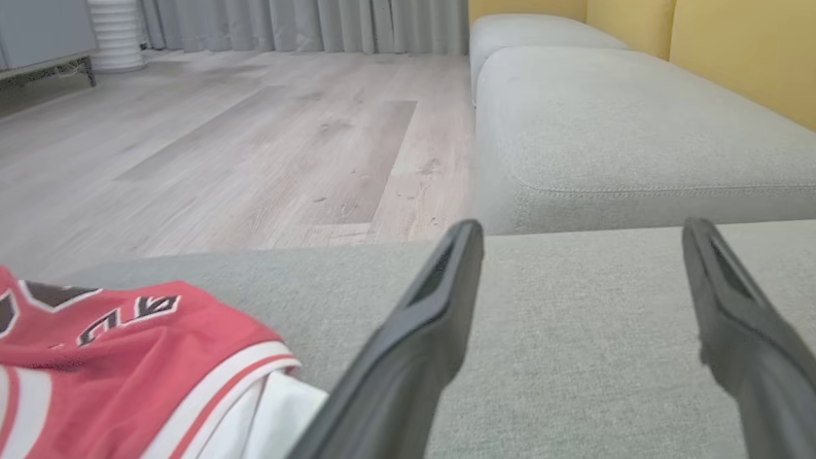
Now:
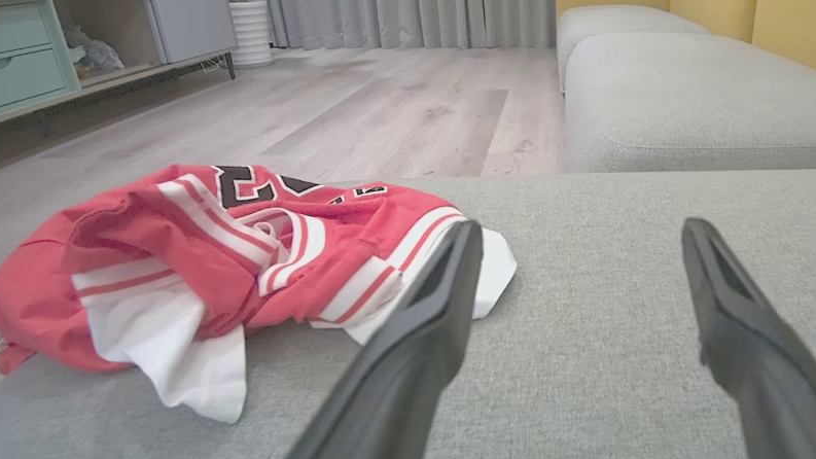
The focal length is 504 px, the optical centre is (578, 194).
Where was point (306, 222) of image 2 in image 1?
[19, 387]
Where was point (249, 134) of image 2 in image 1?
[103, 154]
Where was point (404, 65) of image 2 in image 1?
[300, 71]
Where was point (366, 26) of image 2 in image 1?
[257, 27]
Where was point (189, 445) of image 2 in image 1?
out of view
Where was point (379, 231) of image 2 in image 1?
[144, 393]
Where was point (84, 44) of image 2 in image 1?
out of view
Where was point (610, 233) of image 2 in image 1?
[506, 359]
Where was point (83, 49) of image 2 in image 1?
out of view
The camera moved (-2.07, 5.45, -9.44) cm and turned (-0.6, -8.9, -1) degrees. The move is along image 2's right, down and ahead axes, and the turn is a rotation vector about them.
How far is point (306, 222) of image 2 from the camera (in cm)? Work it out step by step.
In image 1: (19, 387)
Lens distortion: too large to triangulate
Estimated depth: about 31.1 cm
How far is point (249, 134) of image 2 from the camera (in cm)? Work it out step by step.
In image 1: (103, 154)
Lens distortion: too large to triangulate
Estimated depth: about 177.6 cm
